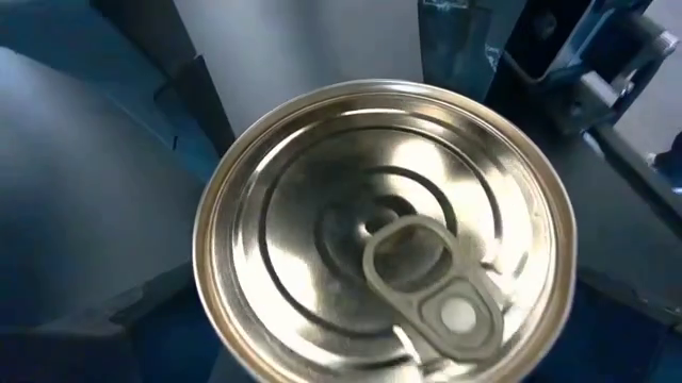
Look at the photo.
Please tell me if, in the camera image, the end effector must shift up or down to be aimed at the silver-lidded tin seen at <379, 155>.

up

